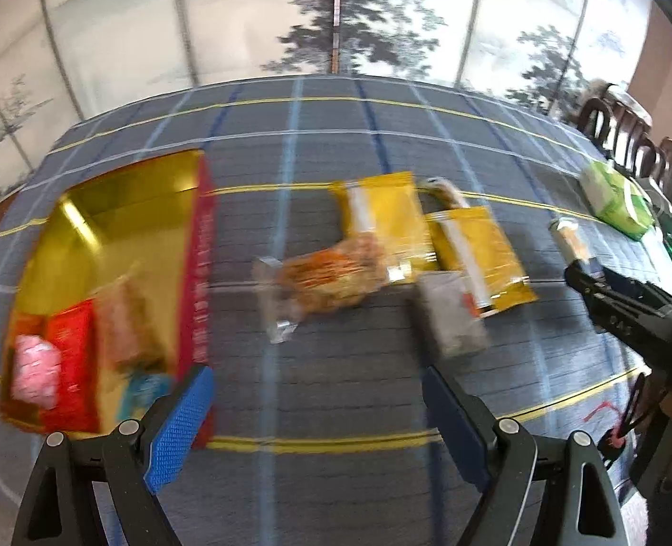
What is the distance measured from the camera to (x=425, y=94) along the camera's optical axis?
0.434 metres

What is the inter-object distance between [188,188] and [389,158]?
8.40 inches

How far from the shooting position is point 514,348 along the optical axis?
18.8 cm

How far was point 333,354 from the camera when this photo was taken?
0.180 m

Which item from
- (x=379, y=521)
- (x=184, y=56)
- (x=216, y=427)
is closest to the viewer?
(x=379, y=521)

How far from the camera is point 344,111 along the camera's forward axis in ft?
1.190

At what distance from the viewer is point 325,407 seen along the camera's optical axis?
0.161 metres

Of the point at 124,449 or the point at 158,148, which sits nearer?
the point at 124,449

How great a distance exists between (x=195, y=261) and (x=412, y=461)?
0.599ft

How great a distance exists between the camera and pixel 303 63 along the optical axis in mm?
784

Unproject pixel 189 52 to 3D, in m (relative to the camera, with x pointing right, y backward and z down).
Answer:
(-0.471, -0.683, -0.750)

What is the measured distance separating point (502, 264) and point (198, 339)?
0.226 meters

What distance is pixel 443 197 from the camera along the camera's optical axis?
0.857ft

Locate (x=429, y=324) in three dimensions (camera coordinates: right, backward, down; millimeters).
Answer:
(59, -176, 32)

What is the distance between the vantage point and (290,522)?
119 mm

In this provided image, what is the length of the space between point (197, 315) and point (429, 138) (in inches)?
13.15

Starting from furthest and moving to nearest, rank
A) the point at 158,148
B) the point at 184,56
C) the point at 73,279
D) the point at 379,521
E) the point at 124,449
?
the point at 184,56 > the point at 158,148 > the point at 73,279 > the point at 379,521 > the point at 124,449

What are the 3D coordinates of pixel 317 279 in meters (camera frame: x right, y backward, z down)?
(-0.011, -0.183, 0.004)

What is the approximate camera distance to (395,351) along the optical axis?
18.3cm

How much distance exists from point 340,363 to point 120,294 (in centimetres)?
16.3

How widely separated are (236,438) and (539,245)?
1.037 feet

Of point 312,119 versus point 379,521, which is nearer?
point 379,521

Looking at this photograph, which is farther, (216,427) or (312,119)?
(312,119)
